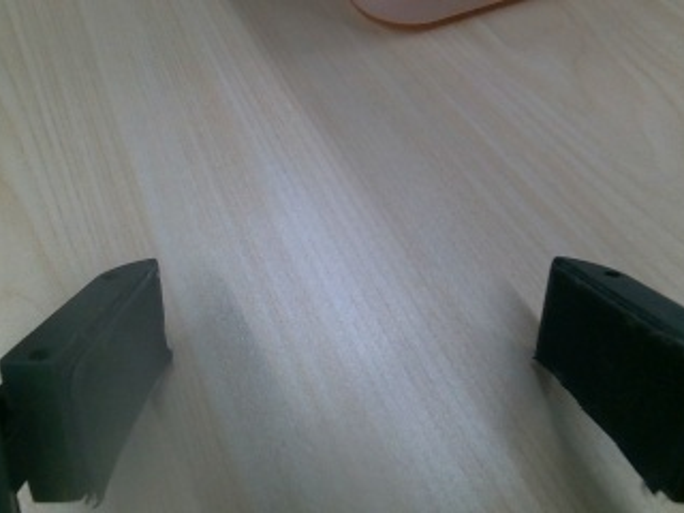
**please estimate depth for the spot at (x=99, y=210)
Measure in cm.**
11.6 cm

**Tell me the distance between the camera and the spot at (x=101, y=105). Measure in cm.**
13.3 cm

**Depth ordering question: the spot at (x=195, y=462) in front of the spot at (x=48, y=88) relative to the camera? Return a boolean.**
true

